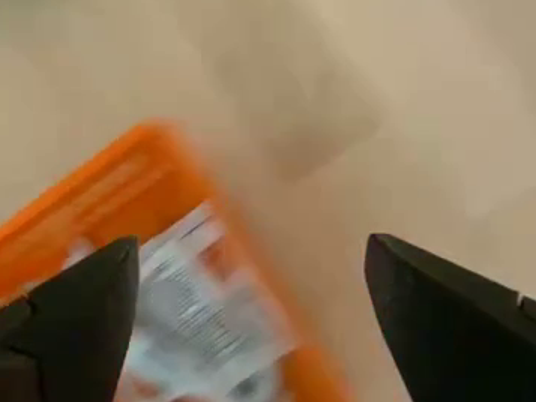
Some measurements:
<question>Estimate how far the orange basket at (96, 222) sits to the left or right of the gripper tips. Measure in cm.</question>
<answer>Left 5.7 cm</answer>
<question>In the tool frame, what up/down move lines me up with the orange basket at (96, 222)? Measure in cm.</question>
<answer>Down 4.0 cm</answer>
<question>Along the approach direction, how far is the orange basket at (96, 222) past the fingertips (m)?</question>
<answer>0.095 m</answer>
